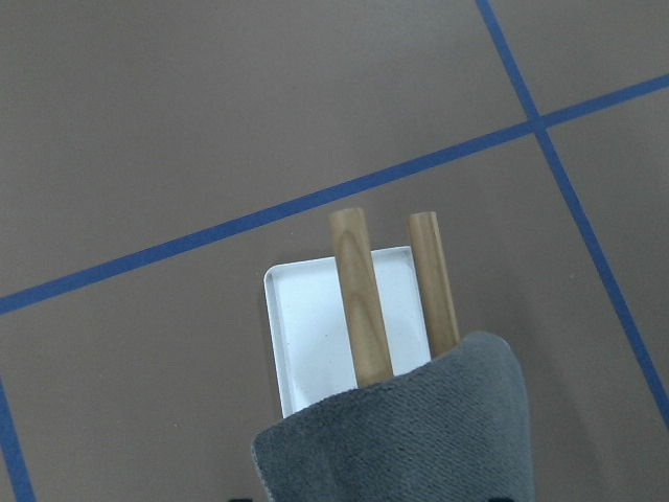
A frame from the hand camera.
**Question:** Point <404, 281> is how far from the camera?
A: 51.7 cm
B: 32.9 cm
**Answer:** B

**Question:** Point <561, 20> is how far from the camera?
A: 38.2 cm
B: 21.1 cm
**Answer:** A

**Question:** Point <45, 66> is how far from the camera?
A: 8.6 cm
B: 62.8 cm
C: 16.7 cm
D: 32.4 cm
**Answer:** D

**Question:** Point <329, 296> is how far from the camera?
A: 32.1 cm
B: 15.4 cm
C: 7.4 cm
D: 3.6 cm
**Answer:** A

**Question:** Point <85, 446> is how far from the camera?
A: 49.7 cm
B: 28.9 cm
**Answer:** B

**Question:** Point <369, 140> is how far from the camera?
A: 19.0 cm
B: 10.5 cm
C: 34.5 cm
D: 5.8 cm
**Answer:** C

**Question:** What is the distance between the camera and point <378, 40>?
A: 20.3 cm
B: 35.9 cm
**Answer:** B

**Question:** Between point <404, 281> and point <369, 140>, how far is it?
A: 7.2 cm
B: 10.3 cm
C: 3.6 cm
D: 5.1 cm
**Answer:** B

